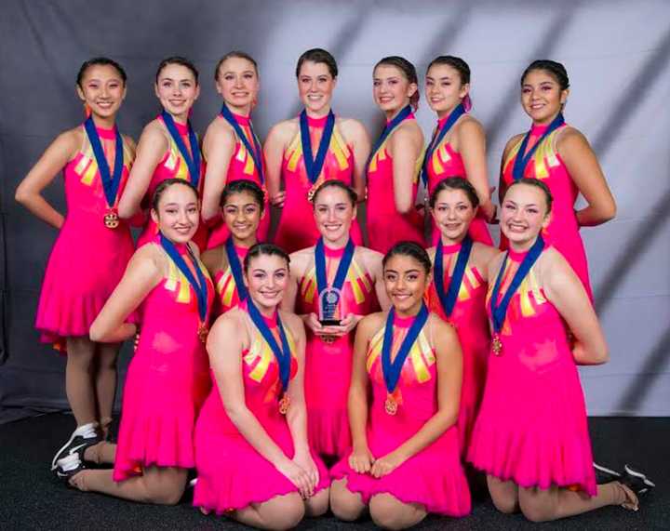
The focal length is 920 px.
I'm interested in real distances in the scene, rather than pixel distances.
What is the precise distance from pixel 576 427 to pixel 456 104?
1519mm

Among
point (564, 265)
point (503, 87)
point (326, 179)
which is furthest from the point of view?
point (503, 87)

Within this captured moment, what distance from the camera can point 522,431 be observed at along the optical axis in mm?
3406

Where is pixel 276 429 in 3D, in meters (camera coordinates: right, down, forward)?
(-0.22, 0.63, 3.54)

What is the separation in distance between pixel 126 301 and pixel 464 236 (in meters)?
1.38

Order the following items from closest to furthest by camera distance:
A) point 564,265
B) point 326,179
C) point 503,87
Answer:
point 564,265
point 326,179
point 503,87

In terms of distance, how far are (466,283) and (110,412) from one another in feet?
5.76

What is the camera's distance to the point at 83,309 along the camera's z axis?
4.04 metres

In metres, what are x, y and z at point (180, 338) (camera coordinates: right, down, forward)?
(-0.60, 0.29, 3.59)

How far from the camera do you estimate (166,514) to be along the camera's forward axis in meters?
3.54

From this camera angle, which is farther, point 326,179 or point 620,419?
point 620,419

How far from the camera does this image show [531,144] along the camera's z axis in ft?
12.9

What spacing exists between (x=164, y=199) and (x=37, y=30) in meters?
2.09

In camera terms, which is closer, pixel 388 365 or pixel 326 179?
pixel 388 365

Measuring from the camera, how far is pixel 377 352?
3529 mm

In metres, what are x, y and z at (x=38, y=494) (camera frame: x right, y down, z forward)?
(-1.22, 0.94, 3.79)

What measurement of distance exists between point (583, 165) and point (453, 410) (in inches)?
46.2

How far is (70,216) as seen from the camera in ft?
13.4

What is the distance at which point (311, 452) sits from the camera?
142 inches

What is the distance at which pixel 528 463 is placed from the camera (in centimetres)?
339

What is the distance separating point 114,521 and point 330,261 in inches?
51.9

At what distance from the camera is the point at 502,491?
3.56 meters

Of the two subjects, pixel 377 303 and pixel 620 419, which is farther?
pixel 620 419
